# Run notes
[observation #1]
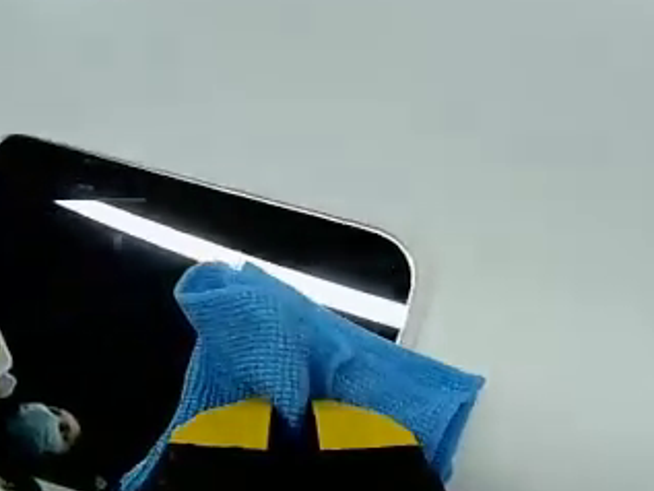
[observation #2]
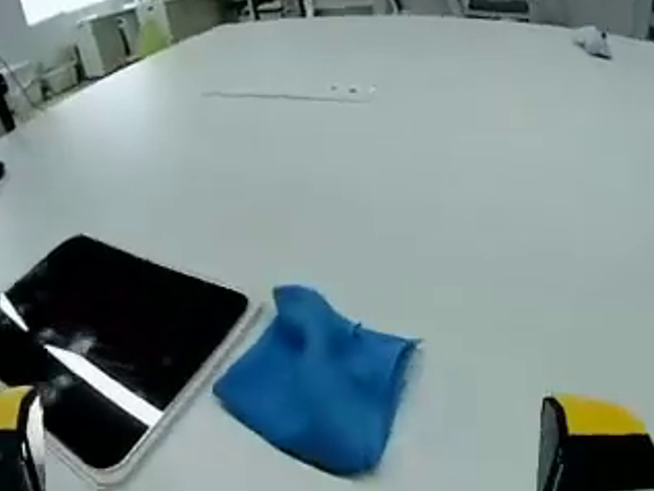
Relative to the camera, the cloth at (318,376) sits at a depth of 22.6 cm.
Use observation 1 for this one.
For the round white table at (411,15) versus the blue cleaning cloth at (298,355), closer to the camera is the blue cleaning cloth.
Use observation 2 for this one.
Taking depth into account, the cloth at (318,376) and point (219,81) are 62.3 cm apart.
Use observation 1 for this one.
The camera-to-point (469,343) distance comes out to 13.5 cm.
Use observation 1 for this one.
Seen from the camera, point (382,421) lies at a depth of 9.9 cm.
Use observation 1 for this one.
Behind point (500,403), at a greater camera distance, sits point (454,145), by 3.3 cm.
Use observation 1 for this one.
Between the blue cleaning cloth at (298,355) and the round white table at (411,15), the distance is 16.4 cm.
